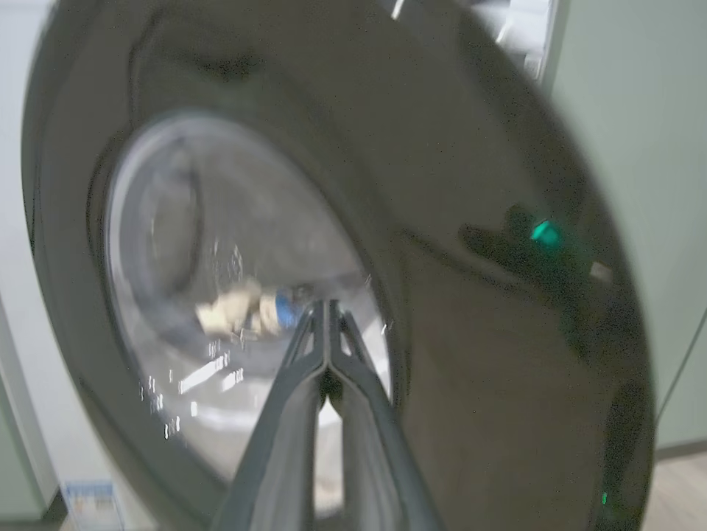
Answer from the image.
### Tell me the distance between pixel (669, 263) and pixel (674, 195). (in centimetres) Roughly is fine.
about 11 cm

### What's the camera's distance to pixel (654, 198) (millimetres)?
about 506 mm

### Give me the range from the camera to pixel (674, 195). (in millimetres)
about 515 mm

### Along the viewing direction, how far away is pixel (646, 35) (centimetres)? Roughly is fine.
about 40 cm

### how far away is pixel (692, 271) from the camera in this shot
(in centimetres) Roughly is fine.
about 59 cm

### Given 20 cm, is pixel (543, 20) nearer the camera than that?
no

